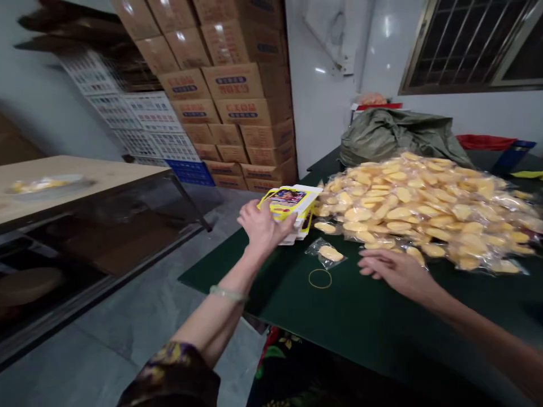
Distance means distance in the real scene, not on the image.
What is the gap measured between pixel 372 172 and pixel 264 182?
1.561 meters

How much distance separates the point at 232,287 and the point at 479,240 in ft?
1.654

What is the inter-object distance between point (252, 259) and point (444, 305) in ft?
0.871

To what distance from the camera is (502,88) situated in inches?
48.61

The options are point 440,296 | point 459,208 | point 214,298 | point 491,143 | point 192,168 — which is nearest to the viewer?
point 440,296

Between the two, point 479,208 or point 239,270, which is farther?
point 479,208

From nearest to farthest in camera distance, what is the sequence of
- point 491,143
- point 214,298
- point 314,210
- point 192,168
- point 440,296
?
point 440,296 → point 214,298 → point 314,210 → point 491,143 → point 192,168

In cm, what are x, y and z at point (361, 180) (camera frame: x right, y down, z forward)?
(30.7, -10.4, 56.1)

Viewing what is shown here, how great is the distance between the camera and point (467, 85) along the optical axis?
4.411ft

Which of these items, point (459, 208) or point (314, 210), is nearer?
point (459, 208)

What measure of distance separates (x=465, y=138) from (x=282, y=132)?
1668 millimetres

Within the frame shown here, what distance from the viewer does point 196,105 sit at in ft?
5.608

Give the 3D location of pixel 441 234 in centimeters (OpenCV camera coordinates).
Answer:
(40.2, 9.9, 36.1)

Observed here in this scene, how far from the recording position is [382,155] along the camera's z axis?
665mm

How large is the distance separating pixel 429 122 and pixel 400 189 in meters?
0.575

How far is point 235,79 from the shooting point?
133.4 centimetres

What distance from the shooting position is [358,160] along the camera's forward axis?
2.517ft

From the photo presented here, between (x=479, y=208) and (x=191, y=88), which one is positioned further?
(x=191, y=88)

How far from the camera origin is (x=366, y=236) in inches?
15.80

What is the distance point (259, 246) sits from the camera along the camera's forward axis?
0.306m

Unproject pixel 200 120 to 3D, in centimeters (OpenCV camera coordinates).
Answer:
(-64.8, -104.3, 182.9)

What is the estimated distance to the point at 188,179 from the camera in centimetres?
298.4

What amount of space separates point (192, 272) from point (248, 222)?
241 millimetres
